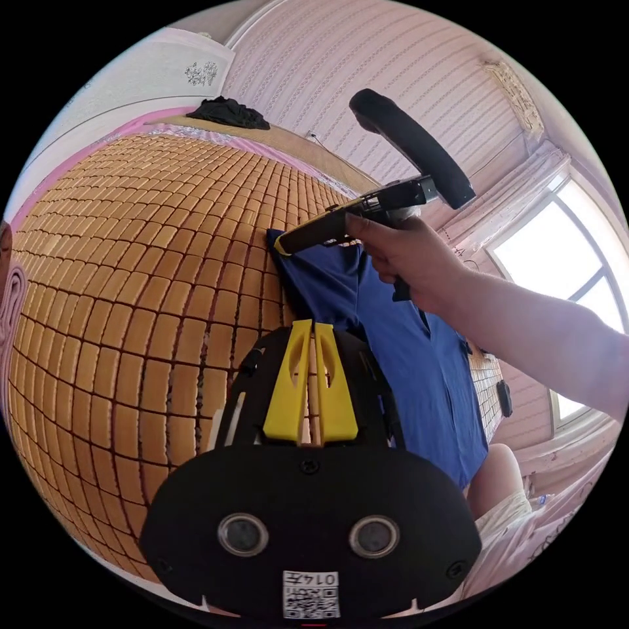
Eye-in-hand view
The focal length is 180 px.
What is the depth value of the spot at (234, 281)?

about 0.201 m

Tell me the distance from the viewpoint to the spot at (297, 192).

about 0.412 m

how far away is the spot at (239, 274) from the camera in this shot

about 0.208 m

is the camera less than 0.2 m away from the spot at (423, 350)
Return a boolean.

false

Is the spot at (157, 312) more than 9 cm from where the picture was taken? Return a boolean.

true

